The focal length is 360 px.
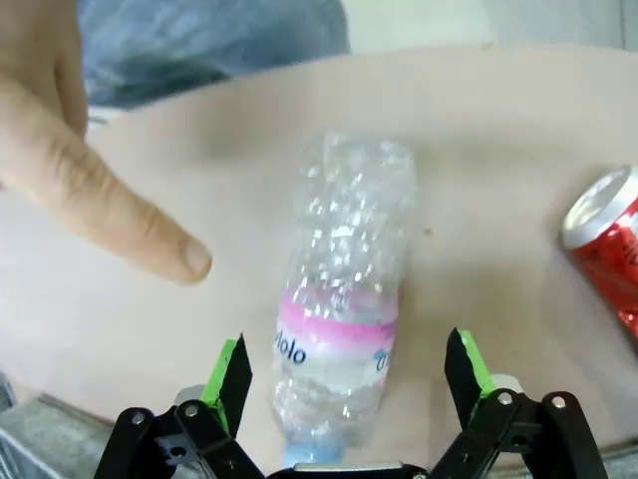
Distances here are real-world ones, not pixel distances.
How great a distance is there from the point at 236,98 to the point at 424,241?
0.133 m

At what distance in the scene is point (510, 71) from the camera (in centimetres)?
15.2

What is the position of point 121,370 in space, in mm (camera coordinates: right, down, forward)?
(-155, 96, 249)

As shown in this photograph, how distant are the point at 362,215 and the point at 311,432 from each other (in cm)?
10.2

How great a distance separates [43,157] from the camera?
7.0 cm

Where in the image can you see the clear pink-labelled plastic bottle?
[344, 248]

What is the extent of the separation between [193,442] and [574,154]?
198 millimetres

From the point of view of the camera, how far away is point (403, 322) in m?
0.181

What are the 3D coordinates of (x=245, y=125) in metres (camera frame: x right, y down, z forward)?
(-0.041, -0.071, 0.198)

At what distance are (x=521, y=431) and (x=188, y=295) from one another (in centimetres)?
19.6

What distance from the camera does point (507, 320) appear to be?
0.164 meters

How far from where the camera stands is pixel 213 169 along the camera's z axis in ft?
0.679

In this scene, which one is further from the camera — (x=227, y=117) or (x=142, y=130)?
(x=142, y=130)

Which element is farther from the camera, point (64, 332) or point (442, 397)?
point (64, 332)

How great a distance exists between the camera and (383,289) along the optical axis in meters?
0.143

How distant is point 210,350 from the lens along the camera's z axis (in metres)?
0.219

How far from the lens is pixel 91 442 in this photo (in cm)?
23.4
